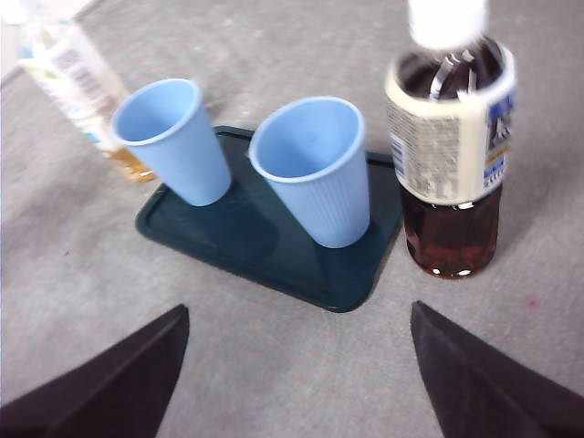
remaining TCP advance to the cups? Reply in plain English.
It's 23.9 cm.
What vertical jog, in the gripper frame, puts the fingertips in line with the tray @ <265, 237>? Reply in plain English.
The gripper should go 8.2 cm down.
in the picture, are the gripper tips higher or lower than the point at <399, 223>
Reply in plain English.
The gripper tips are lower in the picture.
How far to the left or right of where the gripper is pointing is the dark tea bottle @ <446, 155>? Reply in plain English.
7.4 cm right or so.
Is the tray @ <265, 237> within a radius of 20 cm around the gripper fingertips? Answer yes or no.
no
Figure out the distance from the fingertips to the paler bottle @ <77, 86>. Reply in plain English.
Approximately 34.9 cm.
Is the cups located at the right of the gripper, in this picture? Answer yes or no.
no
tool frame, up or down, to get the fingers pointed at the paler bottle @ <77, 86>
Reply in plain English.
It's up.
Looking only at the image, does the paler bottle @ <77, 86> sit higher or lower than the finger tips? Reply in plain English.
In the image, the paler bottle @ <77, 86> appears higher than the finger tips.
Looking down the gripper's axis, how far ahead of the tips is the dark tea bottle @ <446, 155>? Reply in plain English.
Approximately 10.3 cm.
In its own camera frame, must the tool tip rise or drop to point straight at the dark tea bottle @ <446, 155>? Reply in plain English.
The answer is up.
